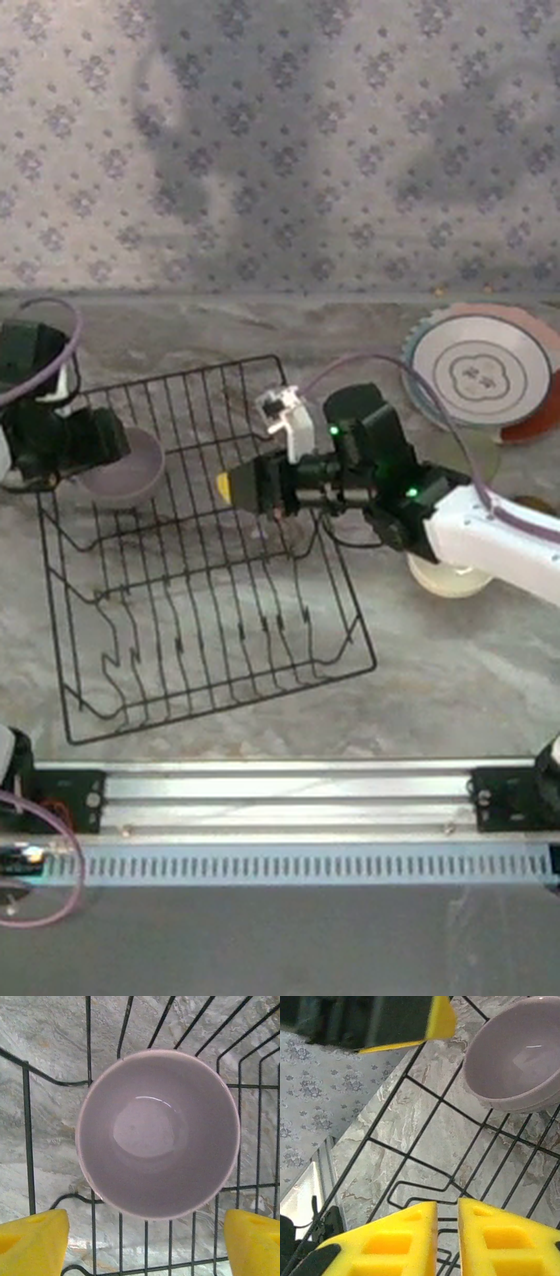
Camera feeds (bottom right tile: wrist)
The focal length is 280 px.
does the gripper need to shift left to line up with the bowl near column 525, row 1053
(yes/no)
no
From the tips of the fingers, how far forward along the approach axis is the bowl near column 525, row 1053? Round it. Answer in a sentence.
The axial distance from the jaws to the bowl near column 525, row 1053 is 22 centimeters.
